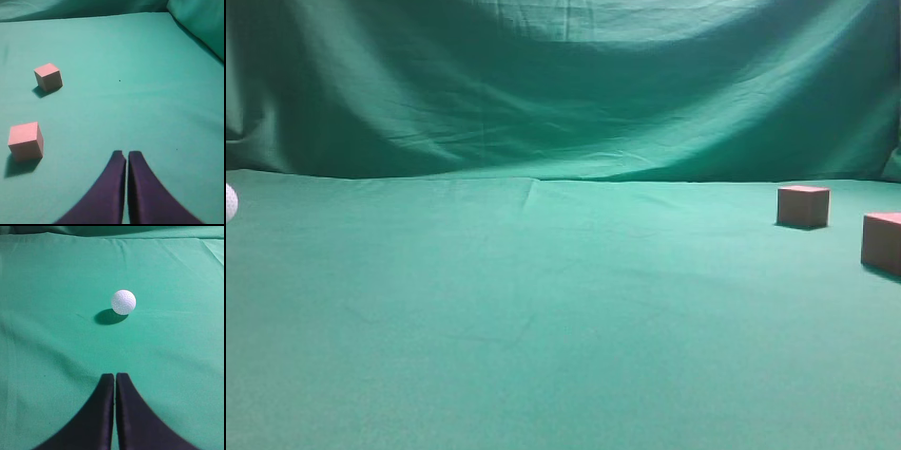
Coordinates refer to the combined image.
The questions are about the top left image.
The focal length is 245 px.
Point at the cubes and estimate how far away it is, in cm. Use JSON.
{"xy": [47, 77], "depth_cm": 38.0}
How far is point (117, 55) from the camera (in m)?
0.482
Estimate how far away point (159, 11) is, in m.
0.689
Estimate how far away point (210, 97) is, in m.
0.361
